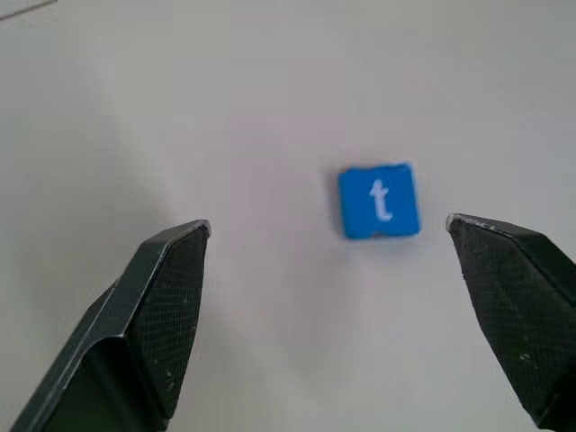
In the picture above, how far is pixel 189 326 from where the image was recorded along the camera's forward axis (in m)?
0.081

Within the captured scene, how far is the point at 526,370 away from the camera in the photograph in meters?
0.068

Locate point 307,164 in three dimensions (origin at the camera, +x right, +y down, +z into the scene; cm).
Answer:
(1.0, -2.2, 15.6)

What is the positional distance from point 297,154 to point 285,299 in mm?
63

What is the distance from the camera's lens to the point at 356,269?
0.143 metres

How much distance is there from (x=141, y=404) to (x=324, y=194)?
10.8 centimetres

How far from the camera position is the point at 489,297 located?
0.266 feet

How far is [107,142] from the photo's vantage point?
0.152 metres

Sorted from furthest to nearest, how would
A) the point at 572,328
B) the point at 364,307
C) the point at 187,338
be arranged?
the point at 364,307, the point at 187,338, the point at 572,328

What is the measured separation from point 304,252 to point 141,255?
82 mm

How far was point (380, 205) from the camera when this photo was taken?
14.3 centimetres

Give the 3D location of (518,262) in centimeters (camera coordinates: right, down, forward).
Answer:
(4.7, 0.9, 6.9)

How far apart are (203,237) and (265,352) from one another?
53 millimetres

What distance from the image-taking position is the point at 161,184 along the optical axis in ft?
0.484

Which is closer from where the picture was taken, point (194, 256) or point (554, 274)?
point (554, 274)

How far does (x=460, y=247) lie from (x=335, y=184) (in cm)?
6.7

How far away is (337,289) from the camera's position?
0.458 feet

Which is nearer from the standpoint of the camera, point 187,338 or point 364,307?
point 187,338

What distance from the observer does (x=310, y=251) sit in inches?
5.70

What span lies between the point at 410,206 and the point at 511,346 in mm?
77

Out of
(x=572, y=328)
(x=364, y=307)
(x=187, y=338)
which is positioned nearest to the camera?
(x=572, y=328)

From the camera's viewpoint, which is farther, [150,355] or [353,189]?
[353,189]

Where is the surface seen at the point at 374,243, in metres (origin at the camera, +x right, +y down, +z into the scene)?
(0.038, 0.012, 0.147)
